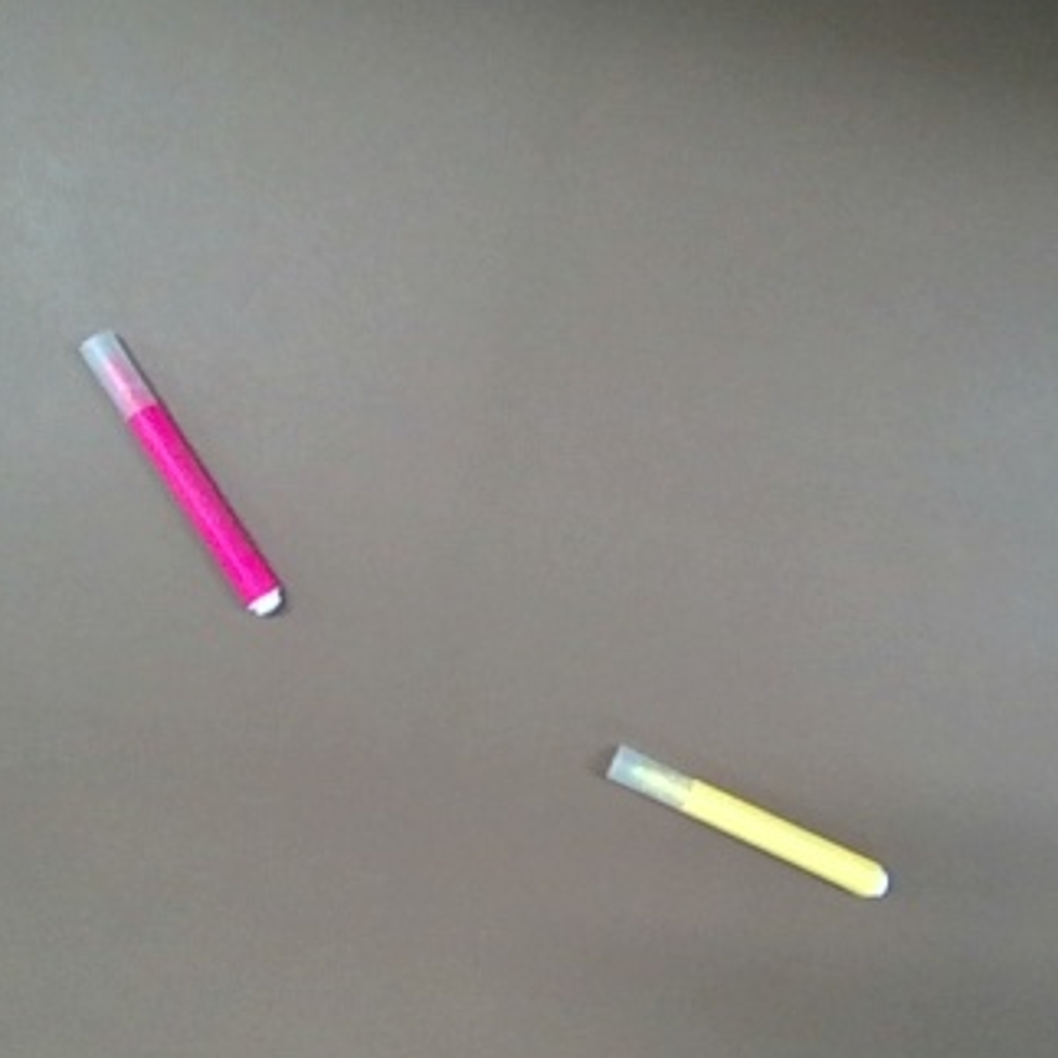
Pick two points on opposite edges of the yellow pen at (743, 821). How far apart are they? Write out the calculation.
Physical size ≈ 13.4 cm
Opposite edges: (612, 760), (885, 887)
Size in the image = √((885 - 612)² + (887 - 760)²) = 301 px
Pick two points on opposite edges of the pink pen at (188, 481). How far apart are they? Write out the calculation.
Physical size ≈ 13.7 cm
Opposite edges: (93, 335), (272, 610)
Size in the image = √((272 - 93)² + (610 - 335)²) = 328 px
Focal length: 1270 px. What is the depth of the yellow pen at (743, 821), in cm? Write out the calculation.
Depth = focal length · physical size / size in the image = 1270 · 13.4 / 301 = 56.5 cm
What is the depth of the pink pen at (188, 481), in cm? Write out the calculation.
Depth = focal length · physical size / size in the image = 1270 · 13.7 / 328 = 53.0 cm
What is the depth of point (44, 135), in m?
0.522
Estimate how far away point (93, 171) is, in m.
0.524
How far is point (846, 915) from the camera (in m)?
0.567
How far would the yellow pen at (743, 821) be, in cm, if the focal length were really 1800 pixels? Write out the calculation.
Depth = focal length · physical size / size in the image = 1800 · 13.4 / 301 = 80.1 cm
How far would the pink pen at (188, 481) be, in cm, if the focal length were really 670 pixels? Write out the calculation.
Depth = focal length · physical size / size in the image = 670 · 13.7 / 328 = 28.0 cm
